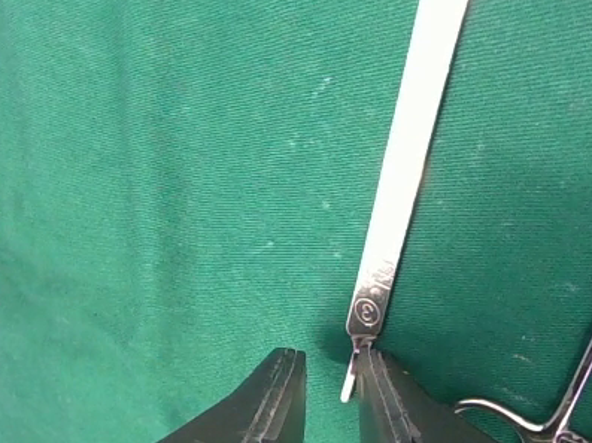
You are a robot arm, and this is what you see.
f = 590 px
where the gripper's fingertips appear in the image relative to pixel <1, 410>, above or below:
Above
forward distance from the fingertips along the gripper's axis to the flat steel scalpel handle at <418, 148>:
0.017 meters
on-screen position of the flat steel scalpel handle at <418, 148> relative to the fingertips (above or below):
Above
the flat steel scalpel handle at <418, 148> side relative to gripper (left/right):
Right
